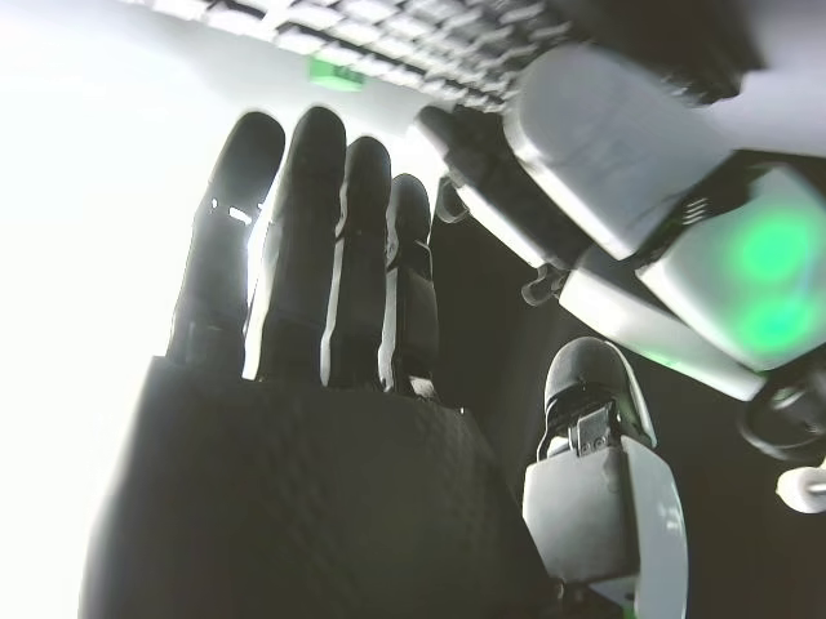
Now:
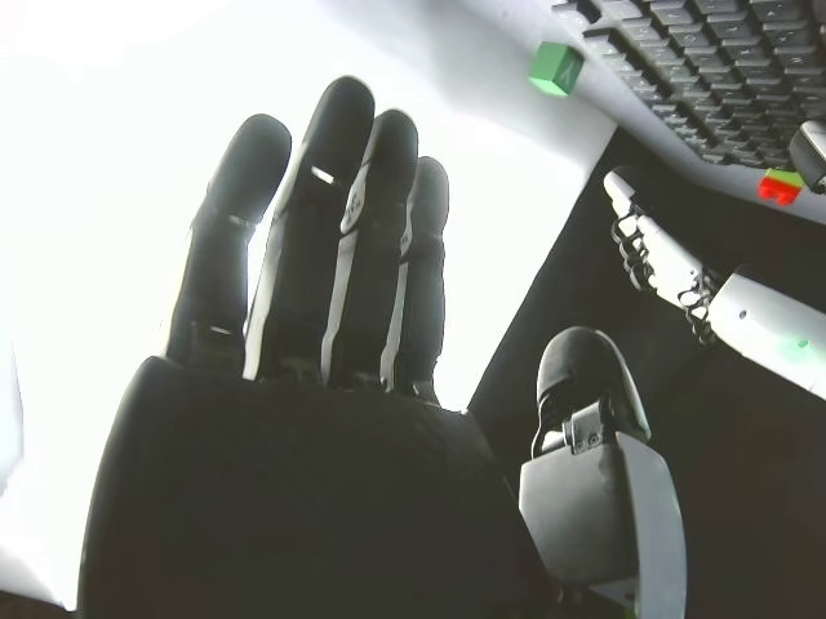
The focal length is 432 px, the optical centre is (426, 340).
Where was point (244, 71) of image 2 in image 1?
[2, 205]
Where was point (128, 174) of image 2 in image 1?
out of view
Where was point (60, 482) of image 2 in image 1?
out of view
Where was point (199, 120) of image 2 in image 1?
out of view
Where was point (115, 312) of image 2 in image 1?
out of view
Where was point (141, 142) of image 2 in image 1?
out of view
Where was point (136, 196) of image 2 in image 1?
out of view
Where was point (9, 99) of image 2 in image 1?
out of view
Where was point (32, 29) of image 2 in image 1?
out of view
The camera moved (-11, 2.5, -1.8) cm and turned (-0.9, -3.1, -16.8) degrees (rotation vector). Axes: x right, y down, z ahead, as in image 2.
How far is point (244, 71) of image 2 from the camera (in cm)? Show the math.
Match in image 1: (2, 205)
Lens distortion: too large to triangulate
Estimated depth ≈ 33.8 cm
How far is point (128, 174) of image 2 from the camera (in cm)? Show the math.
Match in image 1: out of view, so can't triangulate
Estimated depth ≈ 33.3 cm
